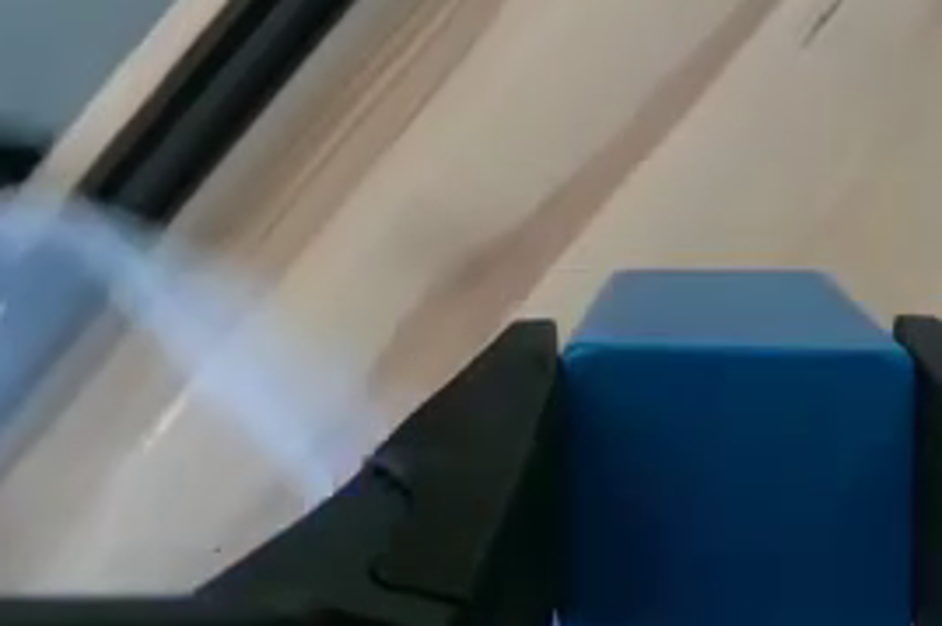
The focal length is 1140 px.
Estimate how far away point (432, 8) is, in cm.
32.1
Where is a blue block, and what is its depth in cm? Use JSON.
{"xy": [740, 382], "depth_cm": 8.7}
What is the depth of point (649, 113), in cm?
30.4
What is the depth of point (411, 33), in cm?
32.1
